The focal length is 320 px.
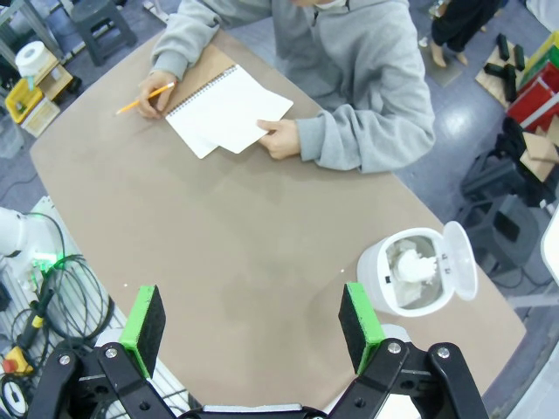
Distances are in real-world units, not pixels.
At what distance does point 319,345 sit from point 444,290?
9.70 inches

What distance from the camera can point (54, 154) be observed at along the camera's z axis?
643 mm

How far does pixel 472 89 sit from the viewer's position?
1.74 meters

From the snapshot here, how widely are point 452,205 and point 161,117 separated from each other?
151.3 centimetres

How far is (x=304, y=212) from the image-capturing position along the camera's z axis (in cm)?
60.8

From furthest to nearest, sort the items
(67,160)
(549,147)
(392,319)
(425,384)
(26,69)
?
(26,69) → (549,147) → (67,160) → (392,319) → (425,384)

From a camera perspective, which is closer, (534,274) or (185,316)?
(185,316)

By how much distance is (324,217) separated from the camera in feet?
1.99

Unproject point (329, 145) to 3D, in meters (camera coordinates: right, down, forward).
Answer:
(0.090, -0.131, 0.565)

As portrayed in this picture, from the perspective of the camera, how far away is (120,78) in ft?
2.26

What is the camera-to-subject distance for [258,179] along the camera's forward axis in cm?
62.4

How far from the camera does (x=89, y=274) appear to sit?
2.358 ft

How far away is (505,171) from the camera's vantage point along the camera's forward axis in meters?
1.20

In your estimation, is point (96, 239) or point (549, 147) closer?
point (96, 239)

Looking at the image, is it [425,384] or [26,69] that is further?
[26,69]

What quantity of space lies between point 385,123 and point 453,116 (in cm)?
148.1

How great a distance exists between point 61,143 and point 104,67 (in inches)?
58.59

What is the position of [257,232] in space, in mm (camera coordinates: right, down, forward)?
(-43, 29, 600)

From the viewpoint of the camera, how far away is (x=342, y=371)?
54.1cm

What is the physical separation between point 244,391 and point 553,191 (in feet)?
4.78

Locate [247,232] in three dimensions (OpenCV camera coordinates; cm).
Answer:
(-6.2, 2.9, 60.0)

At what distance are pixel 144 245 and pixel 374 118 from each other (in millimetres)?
514

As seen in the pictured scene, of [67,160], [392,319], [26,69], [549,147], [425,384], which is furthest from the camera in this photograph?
[26,69]
